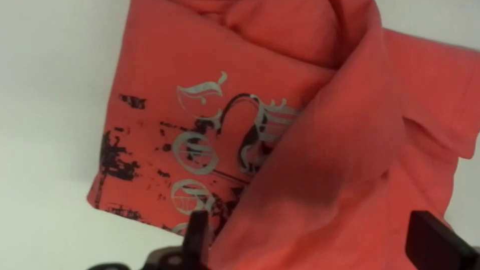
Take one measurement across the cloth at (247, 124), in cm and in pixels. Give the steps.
Real size: about 22.7 cm
Opposite edges: (115, 77), (450, 196)
Size in the image = sqrt((450 - 115)^2 + (196 - 77)^2) = 356 px
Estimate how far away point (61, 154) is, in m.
0.241
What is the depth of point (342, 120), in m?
0.185
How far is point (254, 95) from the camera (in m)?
0.192
